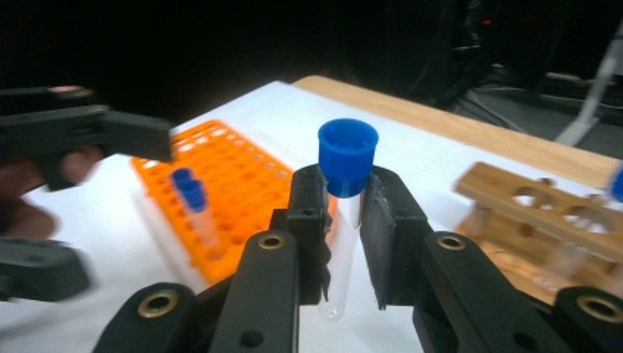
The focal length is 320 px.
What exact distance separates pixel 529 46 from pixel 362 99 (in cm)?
140.2

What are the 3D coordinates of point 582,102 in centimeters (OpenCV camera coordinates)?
(136.6, -37.1, 159.4)

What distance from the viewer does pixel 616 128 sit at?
1.386m

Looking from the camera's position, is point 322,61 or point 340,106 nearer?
point 340,106

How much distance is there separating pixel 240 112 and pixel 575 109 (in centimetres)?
174.4

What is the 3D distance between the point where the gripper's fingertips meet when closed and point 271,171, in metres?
0.225

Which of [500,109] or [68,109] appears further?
[500,109]

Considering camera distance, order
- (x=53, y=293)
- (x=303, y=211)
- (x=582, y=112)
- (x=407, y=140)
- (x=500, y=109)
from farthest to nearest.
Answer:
(x=500, y=109)
(x=582, y=112)
(x=407, y=140)
(x=53, y=293)
(x=303, y=211)

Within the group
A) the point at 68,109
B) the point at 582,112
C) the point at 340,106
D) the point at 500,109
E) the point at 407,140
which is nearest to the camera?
the point at 68,109

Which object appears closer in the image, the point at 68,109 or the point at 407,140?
the point at 68,109

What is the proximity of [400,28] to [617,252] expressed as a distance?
1465 mm

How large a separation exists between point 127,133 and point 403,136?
34.7 cm

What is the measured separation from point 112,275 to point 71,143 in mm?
199

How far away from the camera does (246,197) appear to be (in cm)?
30.6

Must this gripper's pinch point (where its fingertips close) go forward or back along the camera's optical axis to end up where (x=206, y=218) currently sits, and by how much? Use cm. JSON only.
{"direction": "forward", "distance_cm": 11.8}

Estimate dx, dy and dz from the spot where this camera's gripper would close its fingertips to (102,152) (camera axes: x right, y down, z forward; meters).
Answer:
(-0.129, -0.020, 0.070)

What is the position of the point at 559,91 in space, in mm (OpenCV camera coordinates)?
(1325, -449, 1692)

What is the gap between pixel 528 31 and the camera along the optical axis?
5.007 feet

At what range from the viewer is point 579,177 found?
1.185 feet

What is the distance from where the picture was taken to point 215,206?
300 mm

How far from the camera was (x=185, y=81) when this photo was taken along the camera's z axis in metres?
1.130

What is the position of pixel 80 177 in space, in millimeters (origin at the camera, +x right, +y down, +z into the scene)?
(-127, 1, 175)

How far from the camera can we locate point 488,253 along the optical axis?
0.260m

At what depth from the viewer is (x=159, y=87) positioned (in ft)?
3.470

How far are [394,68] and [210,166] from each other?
4.622 feet

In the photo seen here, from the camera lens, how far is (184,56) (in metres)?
1.098

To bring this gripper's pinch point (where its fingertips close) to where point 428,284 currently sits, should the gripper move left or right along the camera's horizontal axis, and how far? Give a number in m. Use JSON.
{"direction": "right", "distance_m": 0.016}
